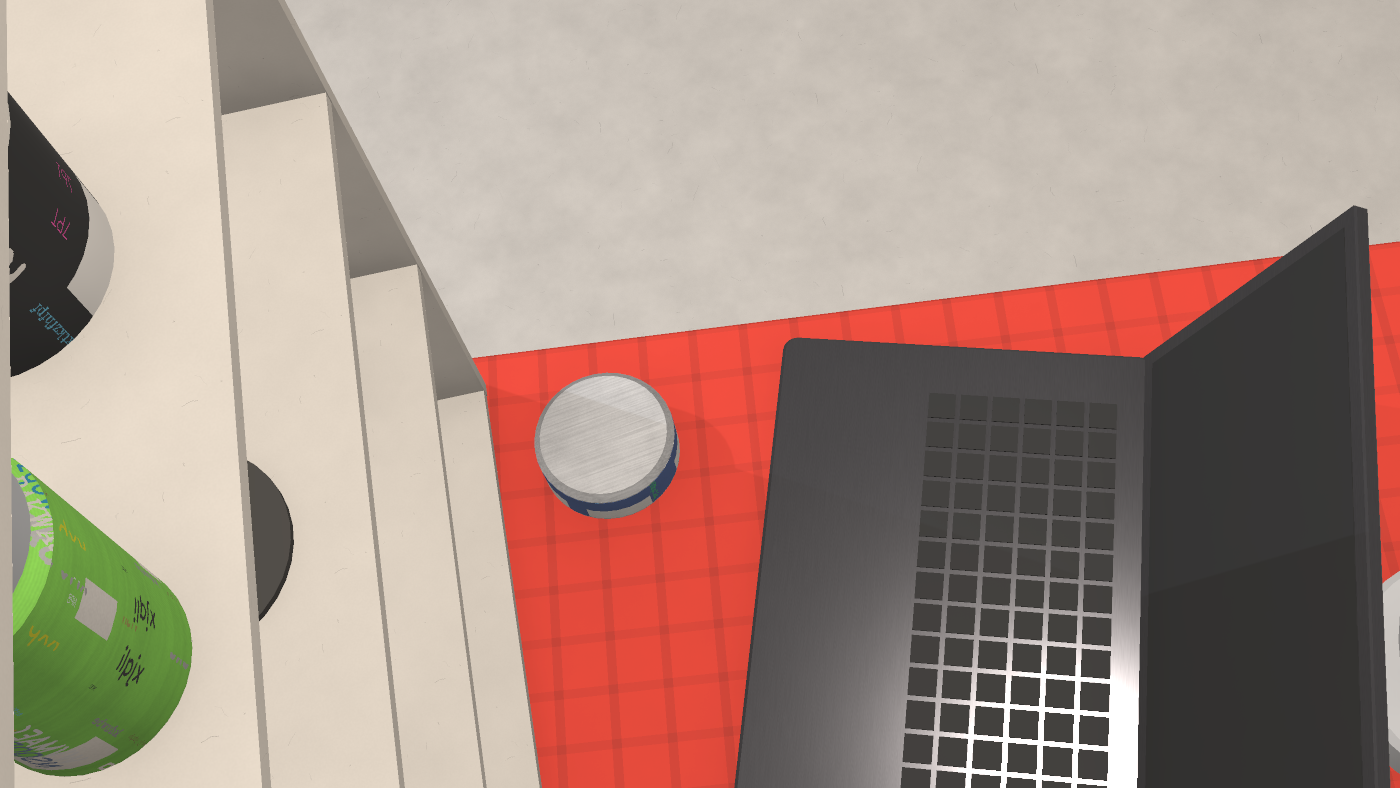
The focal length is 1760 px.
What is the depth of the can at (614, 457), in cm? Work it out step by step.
True size ≈ 8.8 cm
Opposite edges: (576, 381), (640, 510)
Apparent size = √((640 − 576)² + (510 − 381)²) = 144 px
Depth = focal length × true size / apparent size = 1760 × 8.8 / 144 = 107.6 cm
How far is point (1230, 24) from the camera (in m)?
2.026
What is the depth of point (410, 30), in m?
2.154
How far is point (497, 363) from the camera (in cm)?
112.3
